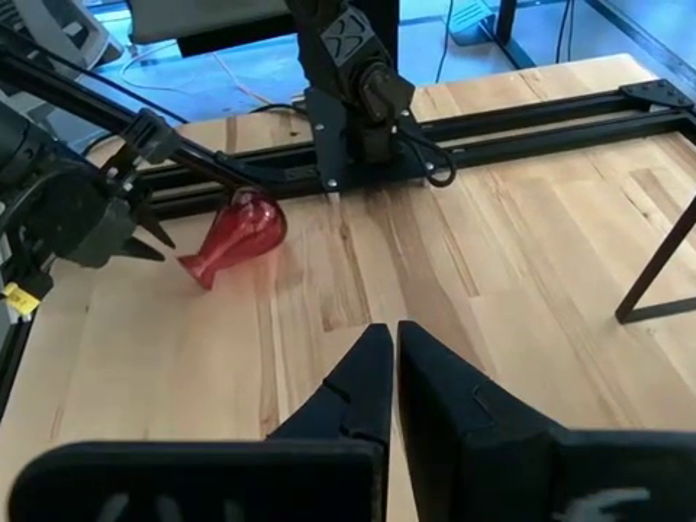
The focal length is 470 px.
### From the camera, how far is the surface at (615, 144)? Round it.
About 21 inches.

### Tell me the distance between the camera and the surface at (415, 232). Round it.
About 19 inches.

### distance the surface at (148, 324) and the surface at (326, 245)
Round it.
About 7 inches.

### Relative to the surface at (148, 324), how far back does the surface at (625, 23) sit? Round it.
About 83 inches.

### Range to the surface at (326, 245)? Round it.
About 19 inches.

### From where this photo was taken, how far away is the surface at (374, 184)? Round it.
About 20 inches.

